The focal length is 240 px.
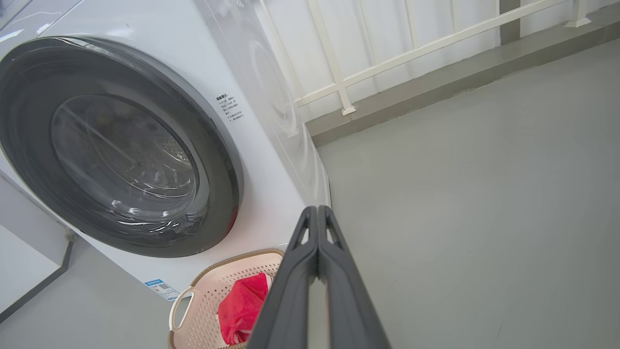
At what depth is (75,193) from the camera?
0.521 metres

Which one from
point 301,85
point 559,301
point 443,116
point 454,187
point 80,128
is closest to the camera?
point 559,301

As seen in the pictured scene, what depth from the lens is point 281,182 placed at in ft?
1.613

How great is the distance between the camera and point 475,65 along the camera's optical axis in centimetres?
112.0

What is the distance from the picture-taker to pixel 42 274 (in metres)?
1.288

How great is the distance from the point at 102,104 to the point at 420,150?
36.27 inches

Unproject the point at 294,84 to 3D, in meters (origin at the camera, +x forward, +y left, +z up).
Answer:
(1.234, 0.062, 0.464)

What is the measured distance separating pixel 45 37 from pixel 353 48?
112.1 cm

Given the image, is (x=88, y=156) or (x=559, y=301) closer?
(x=559, y=301)

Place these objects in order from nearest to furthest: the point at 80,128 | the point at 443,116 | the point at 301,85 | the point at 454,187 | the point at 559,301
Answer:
the point at 559,301 < the point at 80,128 < the point at 454,187 < the point at 443,116 < the point at 301,85

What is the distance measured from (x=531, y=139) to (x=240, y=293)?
35.86 inches

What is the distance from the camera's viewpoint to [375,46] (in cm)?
115.3

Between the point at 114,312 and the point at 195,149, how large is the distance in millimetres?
913

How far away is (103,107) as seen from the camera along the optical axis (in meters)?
0.436

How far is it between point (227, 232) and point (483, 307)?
51.4cm

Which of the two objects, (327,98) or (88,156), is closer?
(88,156)

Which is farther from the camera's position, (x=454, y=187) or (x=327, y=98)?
(x=327, y=98)

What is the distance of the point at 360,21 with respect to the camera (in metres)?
1.097

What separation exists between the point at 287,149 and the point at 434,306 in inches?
16.97

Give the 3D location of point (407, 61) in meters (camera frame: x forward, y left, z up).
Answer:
(1.115, -0.483, 0.535)

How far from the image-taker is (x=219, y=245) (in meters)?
0.601

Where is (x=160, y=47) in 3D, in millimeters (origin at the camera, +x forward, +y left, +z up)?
(366, 229, 198)

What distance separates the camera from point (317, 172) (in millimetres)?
755
